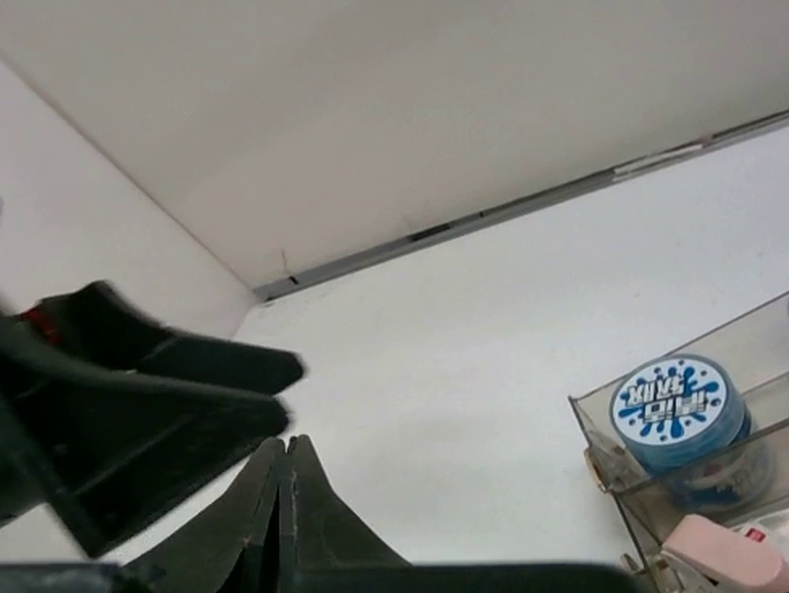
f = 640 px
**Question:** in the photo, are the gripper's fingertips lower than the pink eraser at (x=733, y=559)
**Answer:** no

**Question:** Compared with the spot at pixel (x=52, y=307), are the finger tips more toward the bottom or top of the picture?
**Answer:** bottom

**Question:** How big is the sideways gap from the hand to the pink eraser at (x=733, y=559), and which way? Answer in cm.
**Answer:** 20.2cm right

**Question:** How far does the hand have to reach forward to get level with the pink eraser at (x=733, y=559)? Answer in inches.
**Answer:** 1.5in

